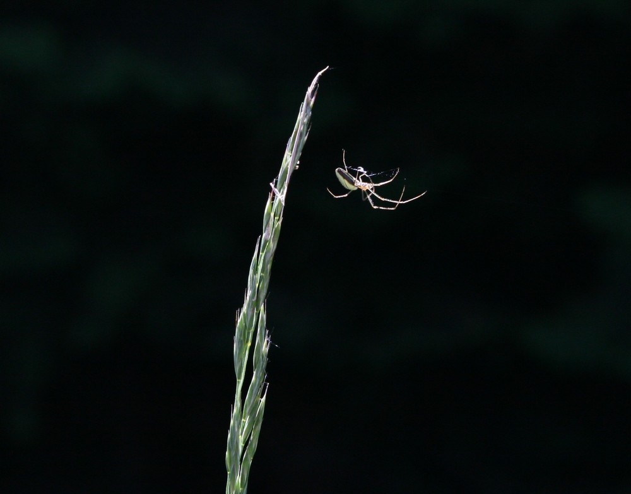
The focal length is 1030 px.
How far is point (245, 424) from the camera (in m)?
0.178
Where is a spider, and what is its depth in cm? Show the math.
Position in the image: (366, 185)
Opposite edges: (335, 172), (413, 200)
Size in the image = √((413 − 335)² + (200 − 172)²) = 83 px
Physical size ≈ 2.0 cm
Depth = focal length × physical size ÷ size in the image = 1030 × 2.0 ÷ 83 = 24.8 cm
